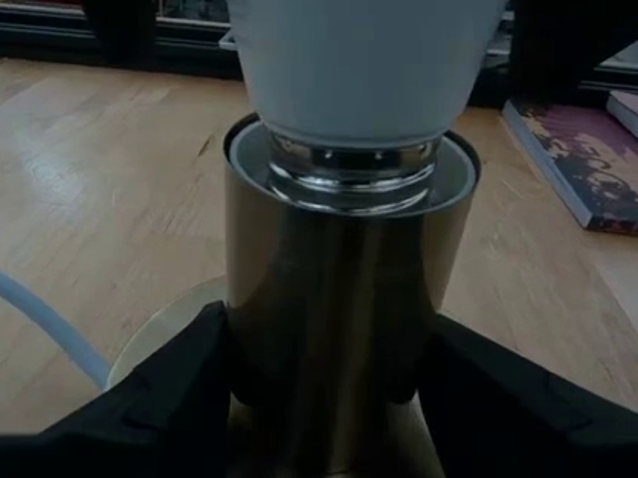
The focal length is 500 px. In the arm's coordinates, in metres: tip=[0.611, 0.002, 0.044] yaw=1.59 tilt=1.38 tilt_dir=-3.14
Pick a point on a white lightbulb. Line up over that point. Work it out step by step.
White lightbulb: at (368, 35)
Spot straight below the gripper: (310, 423)
Error right in the picture ≈ -0.007 m (as if seen from straight overhead; perspective puts the point's pixel right of the landing spot)
Error up in the picture ≈ -0.028 m (as if seen from straight overhead; perspective puts the point's pixel above the landing spot)
Picture right, in the arm's axes = (cos(yaw), sin(yaw)) = (cos(1.59), sin(1.59)) = (-0.019, 1.000)
Picture up, in the arm's axes = (-sin(yaw), cos(yaw)) = (-1.000, -0.019)
Move = error right × picture right + error up × picture up = -0.007 × (-0.019, 1.000) + (-0.028) × (-1.000, -0.019) = (0.028, -0.006) m
New position = tip + move = (0.611, 0.002) + (0.028, -0.006) = (0.639, -0.004) m
Distance to move = √(0.028² + (-0.006)²) = 0.029 m
Lined up already (within 0.02 m)? 0.029 ≥ 0.02, so no
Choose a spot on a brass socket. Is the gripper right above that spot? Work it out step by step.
Brass socket: at (347, 309)
Spot straight below the gripper: (310, 423)
Error right in the picture ≈ -0.002 m
Error up in the picture ≈ -0.026 m (as if seen from straight overhead; perspective puts the point's pixel above the landing spot)
Picture right, in the arm's axes = (cos(yaw), sin(yaw)) = (cos(1.59), sin(1.59)) = (-0.019, 1.000)
Picture up, in the arm's axes = (-sin(yaw), cos(yaw)) = (-1.000, -0.019)
Move = error right × picture right + error up × picture up = -0.002 × (-0.019, 1.000) + (-0.026) × (-1.000, -0.019) = (0.026, -0.002) m
New position = tip + move = (0.611, 0.002) + (0.026, -0.002) = (0.637, 0.000) m
Distance to move = √(0.026² + (-0.002)²) = 0.026 m
Lined up (within 0.02 m)? 0.026 ≥ 0.02, so no
